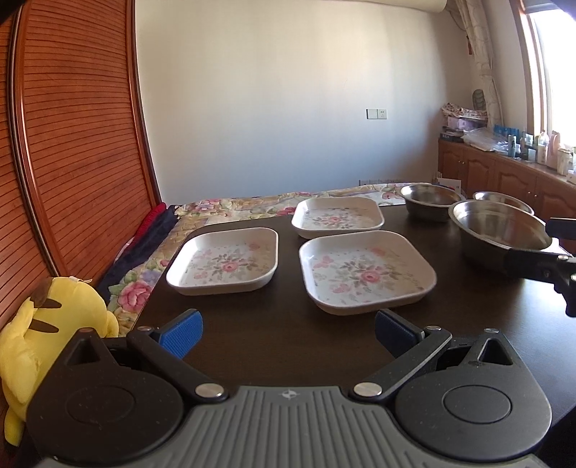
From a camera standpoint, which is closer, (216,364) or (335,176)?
(216,364)

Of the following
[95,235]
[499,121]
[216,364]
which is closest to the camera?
[216,364]

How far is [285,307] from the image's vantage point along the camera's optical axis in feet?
0.915

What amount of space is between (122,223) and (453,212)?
1.073m

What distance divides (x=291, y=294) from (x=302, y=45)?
6.766 ft

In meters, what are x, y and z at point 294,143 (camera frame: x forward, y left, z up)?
(1.966, -0.021, 0.824)

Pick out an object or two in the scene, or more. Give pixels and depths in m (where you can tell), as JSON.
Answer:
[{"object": "yellow plush toy", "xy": [43, 342]}, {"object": "dark table", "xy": [274, 324], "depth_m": 0.259}]

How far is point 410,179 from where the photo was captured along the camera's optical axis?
2.094m

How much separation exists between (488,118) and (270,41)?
176.9 centimetres

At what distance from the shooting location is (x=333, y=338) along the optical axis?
23.4cm

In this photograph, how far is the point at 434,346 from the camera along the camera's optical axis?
0.261 feet

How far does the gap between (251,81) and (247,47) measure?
0.299 meters

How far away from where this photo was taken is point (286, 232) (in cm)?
43.6

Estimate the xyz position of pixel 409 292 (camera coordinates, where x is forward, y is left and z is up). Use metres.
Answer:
(0.273, -0.129, -0.046)

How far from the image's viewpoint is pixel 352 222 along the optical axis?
0.445 meters

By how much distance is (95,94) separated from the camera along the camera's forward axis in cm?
65.9

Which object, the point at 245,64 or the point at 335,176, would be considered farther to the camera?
the point at 335,176

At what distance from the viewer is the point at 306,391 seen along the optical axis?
6.1cm
